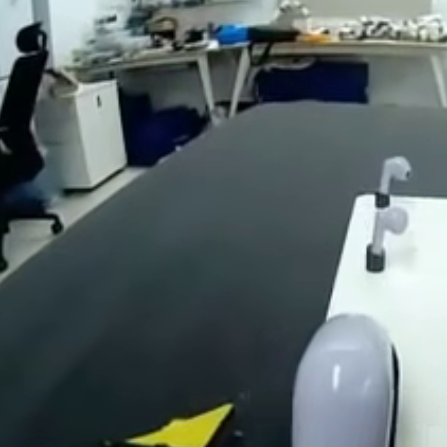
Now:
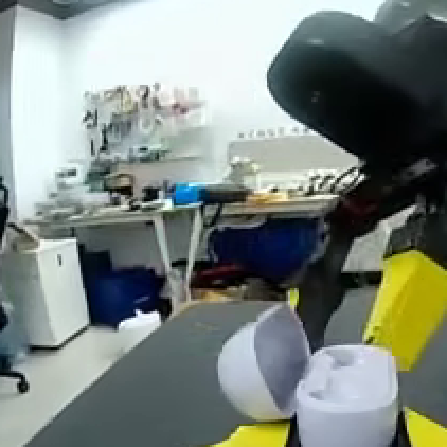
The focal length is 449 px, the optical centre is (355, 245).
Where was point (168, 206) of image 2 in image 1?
[213, 46]
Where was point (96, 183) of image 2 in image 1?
[137, 27]
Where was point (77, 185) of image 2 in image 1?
[117, 30]
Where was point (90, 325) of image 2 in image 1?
[127, 166]
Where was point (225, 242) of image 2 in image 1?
[271, 83]
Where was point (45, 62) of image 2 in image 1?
out of view
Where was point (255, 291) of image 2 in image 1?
hidden
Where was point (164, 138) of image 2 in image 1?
out of view
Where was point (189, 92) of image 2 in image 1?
out of view
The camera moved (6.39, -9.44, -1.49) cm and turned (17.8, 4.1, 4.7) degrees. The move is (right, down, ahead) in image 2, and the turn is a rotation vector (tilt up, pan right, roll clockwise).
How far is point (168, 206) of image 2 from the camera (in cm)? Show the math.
Same point in image 1: (213, 46)
Lens distortion: too large to triangulate
Depth ≈ 268.5 cm
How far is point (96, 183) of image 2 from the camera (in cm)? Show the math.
Same point in image 1: (137, 27)
Lens distortion: too large to triangulate
Depth ≈ 310.4 cm
